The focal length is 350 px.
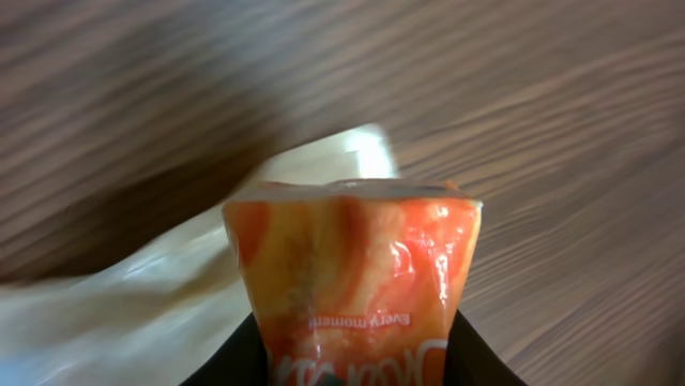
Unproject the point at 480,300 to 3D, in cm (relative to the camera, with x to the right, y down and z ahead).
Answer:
(8.7, 6.8, 22.1)

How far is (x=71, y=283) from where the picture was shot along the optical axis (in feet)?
0.503

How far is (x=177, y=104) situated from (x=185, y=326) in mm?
108

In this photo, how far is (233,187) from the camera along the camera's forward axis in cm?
16.2

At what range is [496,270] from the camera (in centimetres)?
21.8

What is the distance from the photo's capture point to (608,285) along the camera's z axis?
0.820 feet

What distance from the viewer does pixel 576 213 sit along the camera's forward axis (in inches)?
8.78

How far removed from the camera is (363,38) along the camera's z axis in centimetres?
16.0

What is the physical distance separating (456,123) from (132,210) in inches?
6.39

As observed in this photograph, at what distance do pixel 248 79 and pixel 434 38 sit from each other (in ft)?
0.298

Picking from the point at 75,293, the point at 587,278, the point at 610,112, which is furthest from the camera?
the point at 587,278

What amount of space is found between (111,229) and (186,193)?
36mm

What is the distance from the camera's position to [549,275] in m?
0.231

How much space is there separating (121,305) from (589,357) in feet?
1.050

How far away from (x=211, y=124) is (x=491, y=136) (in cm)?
14.5

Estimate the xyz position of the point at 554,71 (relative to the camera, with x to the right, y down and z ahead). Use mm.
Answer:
(117, -68, 191)

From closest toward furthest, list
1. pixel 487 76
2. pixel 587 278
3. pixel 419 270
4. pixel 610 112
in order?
pixel 419 270 < pixel 487 76 < pixel 610 112 < pixel 587 278

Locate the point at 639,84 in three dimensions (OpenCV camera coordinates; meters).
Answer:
(0.180, -0.067, 0.209)

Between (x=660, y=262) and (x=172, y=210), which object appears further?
(x=660, y=262)

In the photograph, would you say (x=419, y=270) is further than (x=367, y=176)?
No

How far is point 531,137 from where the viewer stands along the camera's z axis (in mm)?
199

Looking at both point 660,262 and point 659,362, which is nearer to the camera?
point 660,262

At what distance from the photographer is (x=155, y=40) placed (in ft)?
0.454
